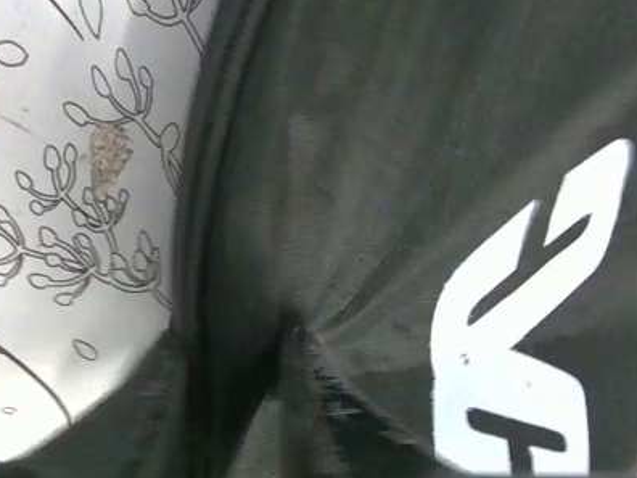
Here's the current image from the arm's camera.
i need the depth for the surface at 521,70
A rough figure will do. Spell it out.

nineteen centimetres

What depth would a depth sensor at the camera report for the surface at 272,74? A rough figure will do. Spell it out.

fourteen centimetres

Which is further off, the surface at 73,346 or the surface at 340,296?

the surface at 340,296

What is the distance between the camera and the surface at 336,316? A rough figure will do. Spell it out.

seventeen centimetres

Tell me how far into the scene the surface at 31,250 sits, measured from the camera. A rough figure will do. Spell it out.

thirteen centimetres

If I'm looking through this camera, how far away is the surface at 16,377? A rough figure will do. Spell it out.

thirteen centimetres

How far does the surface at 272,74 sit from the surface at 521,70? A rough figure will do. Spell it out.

eight centimetres

